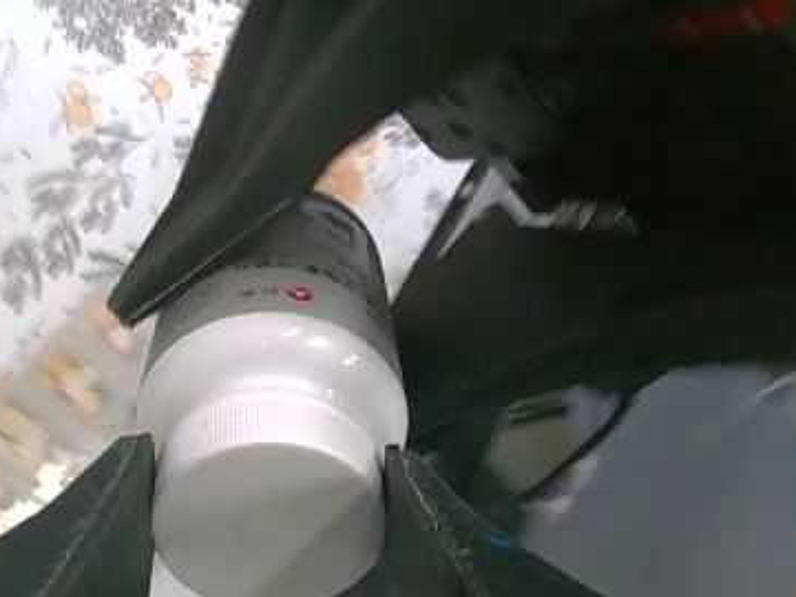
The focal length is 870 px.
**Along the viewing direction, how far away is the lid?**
13.6 centimetres.

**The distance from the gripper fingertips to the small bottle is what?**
1.8 centimetres.

